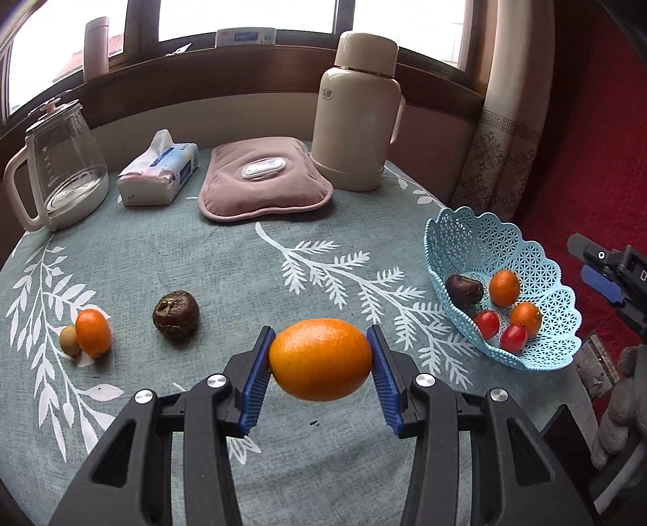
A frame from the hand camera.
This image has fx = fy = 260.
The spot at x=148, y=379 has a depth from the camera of 5.7 in.
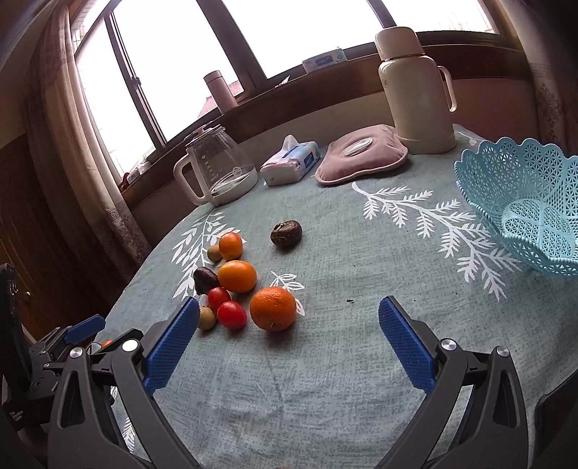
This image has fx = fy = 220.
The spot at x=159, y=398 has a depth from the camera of 6.0 in.
